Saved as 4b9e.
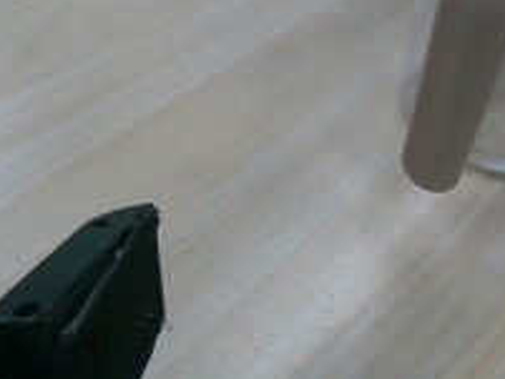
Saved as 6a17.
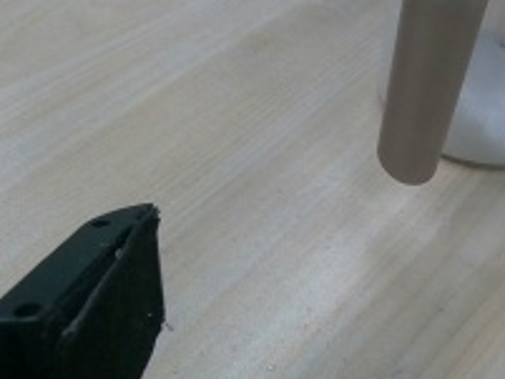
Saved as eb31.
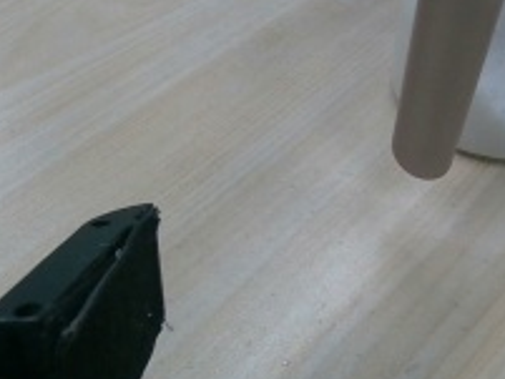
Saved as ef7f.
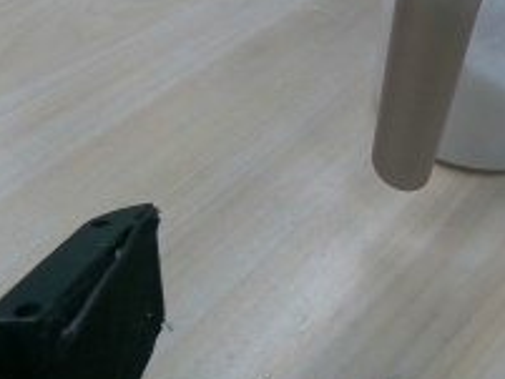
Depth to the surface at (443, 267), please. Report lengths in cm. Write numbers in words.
Sixteen centimetres
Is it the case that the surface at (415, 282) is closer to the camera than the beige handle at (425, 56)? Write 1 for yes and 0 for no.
0
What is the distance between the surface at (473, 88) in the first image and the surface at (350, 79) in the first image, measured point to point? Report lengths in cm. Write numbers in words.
Ten centimetres
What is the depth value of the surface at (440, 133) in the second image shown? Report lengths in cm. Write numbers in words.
Thirteen centimetres
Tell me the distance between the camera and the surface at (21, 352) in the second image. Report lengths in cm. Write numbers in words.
Seven centimetres
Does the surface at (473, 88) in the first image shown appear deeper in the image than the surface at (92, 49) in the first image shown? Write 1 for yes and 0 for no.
0
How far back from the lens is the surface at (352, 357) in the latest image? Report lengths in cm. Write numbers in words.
Fourteen centimetres
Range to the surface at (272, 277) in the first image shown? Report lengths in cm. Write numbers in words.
Sixteen centimetres
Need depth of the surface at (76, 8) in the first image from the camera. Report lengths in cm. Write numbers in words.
Twenty-six centimetres
